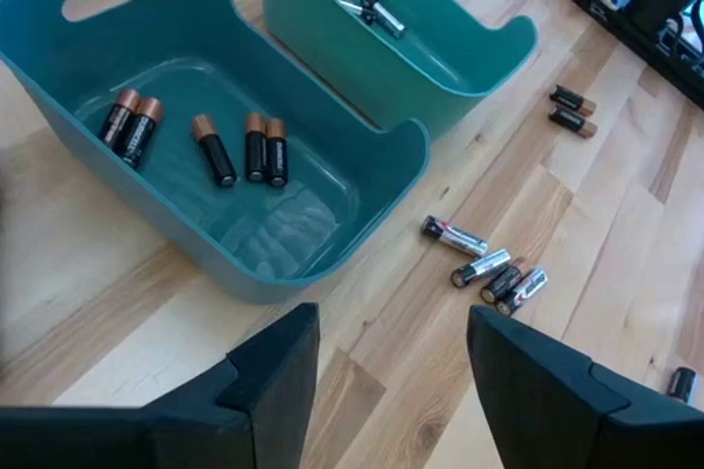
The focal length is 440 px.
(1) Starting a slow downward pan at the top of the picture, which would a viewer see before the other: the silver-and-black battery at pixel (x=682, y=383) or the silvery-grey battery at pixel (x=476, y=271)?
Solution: the silvery-grey battery
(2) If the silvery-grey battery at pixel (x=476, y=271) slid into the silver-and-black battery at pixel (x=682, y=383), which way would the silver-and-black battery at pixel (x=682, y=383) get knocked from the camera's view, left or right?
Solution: right
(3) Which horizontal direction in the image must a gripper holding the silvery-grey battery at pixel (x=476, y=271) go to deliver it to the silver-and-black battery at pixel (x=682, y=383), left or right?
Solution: right
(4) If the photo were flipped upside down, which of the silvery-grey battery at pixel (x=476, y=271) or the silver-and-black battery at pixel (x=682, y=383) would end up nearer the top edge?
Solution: the silver-and-black battery
